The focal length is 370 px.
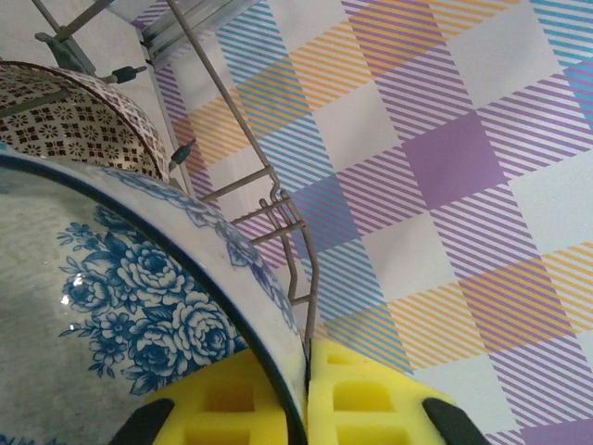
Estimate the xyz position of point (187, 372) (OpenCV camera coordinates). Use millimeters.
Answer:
(-38, 54, 131)

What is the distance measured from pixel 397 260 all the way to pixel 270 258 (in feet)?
0.56

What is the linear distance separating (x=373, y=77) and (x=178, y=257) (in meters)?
0.45

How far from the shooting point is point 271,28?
19.47 inches

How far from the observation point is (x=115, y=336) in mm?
133

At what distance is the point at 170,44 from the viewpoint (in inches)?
21.14

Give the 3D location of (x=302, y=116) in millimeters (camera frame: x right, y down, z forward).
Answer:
(14, -143, 485)

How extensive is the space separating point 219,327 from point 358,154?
372 mm

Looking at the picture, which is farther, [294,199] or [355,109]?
[294,199]

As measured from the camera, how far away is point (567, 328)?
15.26 inches

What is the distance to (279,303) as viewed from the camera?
76mm

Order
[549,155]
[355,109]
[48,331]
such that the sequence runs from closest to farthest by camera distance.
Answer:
1. [48,331]
2. [549,155]
3. [355,109]

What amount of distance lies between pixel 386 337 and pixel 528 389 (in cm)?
16.0

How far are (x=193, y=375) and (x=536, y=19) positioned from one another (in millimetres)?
488

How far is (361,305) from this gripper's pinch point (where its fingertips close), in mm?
388

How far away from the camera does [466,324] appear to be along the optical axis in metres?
0.42

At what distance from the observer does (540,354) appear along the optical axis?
39.7 centimetres

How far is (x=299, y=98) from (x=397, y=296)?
0.936 feet

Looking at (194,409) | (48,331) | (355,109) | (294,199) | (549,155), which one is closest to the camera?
(194,409)

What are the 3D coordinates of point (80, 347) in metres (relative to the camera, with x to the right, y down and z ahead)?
(-0.076, 0.044, 0.130)

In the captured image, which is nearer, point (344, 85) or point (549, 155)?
point (549, 155)

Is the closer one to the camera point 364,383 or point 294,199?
point 364,383

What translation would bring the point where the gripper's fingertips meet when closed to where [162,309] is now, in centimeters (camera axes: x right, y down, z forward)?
(-4.8, -0.4, 3.8)

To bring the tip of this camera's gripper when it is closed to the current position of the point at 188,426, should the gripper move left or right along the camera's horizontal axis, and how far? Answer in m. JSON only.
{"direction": "left", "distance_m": 0.018}

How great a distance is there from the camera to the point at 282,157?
498 mm

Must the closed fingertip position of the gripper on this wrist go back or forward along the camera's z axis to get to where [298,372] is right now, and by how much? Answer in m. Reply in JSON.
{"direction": "back", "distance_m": 0.024}

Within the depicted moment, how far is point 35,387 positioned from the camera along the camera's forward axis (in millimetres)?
121
